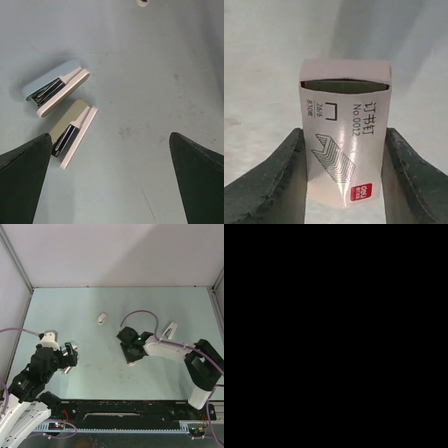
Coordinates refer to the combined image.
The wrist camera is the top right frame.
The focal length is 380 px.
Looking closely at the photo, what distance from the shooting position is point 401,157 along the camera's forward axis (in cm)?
10.8

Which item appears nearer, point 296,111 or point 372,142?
point 372,142

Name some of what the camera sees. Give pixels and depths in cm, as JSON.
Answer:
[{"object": "small white staple box", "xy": [346, 134], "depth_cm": 12.8}]

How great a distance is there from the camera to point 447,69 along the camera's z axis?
0.162 m

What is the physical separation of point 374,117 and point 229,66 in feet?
0.253

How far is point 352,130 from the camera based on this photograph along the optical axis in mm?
127

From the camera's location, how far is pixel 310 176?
14.2cm

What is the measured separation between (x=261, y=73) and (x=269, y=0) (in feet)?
0.112

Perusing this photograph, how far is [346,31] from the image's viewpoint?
0.156 m

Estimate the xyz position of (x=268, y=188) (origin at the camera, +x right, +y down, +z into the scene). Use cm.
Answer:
(-1.5, 1.7, 8.8)

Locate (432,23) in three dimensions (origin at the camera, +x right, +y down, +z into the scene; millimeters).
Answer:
(40, -36, 152)

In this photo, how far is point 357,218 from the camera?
0.700 ft

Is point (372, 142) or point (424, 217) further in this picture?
point (372, 142)

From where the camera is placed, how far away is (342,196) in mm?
141

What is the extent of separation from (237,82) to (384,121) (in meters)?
0.077

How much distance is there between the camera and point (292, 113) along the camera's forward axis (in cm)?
18.0

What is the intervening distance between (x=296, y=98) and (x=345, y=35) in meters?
0.038

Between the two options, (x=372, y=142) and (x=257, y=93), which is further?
(x=257, y=93)
